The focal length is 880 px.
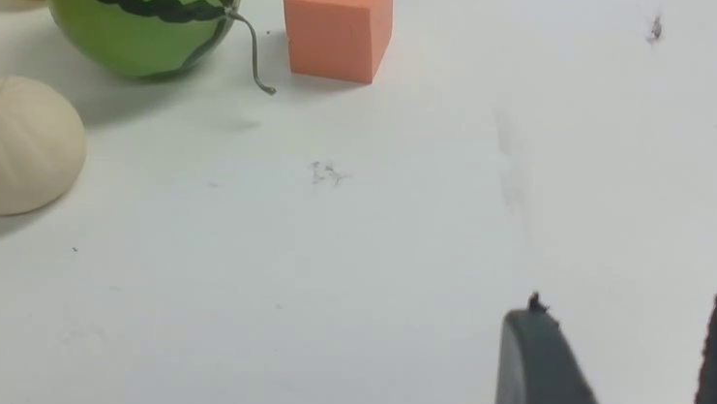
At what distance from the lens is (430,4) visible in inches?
14.93

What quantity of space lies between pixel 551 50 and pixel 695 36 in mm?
56

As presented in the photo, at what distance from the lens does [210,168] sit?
0.316 metres

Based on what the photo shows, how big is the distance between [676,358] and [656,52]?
139 millimetres

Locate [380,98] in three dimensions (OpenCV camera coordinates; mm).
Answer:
(9, -40, 339)

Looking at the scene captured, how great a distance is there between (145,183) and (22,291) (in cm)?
5.8

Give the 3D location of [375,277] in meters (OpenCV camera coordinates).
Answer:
(0.005, 0.024, 0.280)

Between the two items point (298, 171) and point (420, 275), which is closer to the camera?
point (420, 275)

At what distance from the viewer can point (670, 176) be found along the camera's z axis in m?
0.304

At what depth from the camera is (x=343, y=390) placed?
0.829ft

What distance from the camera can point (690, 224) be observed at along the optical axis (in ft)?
0.951

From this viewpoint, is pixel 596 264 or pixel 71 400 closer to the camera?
pixel 71 400

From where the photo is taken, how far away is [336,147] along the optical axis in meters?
0.321

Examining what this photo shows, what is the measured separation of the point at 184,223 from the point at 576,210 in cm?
13.1

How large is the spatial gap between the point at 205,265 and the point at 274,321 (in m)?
0.033

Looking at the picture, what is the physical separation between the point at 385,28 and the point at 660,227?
0.128 metres

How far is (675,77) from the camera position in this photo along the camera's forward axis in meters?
0.339

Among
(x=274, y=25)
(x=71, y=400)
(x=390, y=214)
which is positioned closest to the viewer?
(x=71, y=400)

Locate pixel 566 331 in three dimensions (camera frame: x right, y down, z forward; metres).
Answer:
(0.060, 0.037, 0.263)

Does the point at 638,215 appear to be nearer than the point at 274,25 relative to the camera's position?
Yes

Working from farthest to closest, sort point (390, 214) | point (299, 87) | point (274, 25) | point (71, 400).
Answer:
point (274, 25) > point (299, 87) > point (390, 214) > point (71, 400)

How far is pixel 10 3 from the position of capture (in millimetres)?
397

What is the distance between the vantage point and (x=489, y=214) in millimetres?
296
